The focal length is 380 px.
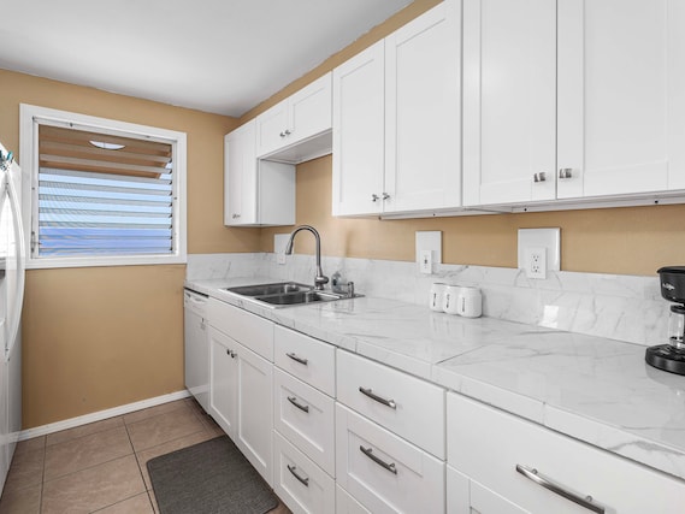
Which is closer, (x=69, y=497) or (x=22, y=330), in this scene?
(x=69, y=497)

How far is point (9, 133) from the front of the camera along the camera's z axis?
241 cm

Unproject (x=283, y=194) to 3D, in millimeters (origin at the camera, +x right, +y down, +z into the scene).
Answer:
(-447, -476, 2896)

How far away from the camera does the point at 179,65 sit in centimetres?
240

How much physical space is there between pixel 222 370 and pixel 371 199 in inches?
55.7

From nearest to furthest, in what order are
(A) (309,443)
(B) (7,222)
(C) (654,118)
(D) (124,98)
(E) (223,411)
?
(C) (654,118), (A) (309,443), (B) (7,222), (E) (223,411), (D) (124,98)

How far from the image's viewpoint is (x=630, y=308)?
1180mm

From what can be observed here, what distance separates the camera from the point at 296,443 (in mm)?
1590

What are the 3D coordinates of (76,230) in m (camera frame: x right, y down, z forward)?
(-1.87, -0.19, 2.70)

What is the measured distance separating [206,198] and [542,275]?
2.67 m

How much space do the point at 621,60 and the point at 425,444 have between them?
3.70 ft

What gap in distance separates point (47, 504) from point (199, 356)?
1081 millimetres

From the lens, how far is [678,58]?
0.89 metres

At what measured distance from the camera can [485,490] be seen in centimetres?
87

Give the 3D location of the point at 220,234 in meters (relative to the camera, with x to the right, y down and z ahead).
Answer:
(-1.04, -0.20, 3.28)

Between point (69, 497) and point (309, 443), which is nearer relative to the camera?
point (309, 443)

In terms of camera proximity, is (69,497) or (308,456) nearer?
(308,456)

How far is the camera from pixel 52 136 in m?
2.62

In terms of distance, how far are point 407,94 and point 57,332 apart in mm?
2684

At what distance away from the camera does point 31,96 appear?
2.50 m

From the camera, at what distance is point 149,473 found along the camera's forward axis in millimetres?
2073

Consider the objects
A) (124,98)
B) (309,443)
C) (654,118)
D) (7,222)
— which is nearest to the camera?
(654,118)

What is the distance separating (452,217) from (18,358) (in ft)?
8.67
